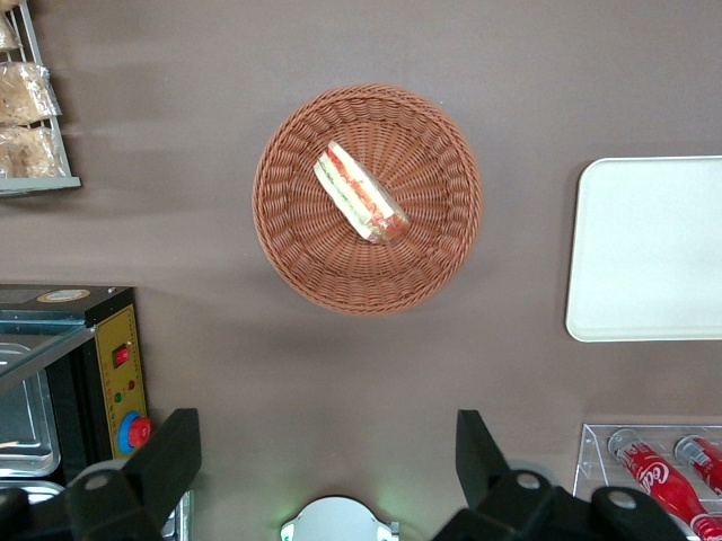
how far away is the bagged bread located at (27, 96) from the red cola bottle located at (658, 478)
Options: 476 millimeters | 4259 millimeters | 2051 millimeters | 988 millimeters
988 millimeters
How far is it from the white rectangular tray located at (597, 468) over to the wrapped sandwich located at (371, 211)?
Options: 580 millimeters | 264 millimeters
580 millimeters
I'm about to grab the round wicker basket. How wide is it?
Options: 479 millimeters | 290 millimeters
290 millimeters
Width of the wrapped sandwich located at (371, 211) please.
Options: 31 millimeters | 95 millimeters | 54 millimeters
54 millimeters
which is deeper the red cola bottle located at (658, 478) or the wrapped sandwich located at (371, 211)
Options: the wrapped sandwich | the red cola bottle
the red cola bottle
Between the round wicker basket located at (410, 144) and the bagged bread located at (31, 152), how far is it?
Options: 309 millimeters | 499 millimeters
499 millimeters
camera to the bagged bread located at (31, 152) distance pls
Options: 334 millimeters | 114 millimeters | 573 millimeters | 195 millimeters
573 millimeters
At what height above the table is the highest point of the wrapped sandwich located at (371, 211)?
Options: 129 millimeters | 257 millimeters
129 millimeters
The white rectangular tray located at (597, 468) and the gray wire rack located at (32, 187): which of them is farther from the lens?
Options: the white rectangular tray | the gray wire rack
the white rectangular tray
